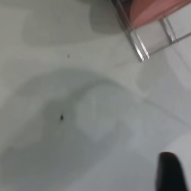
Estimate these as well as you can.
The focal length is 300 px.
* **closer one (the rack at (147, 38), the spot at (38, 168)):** spot at (38, 168)
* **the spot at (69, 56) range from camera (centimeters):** 29.5
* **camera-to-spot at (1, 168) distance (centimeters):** 22.7
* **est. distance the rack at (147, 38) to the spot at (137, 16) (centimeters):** 8.6
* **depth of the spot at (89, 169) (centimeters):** 27.8
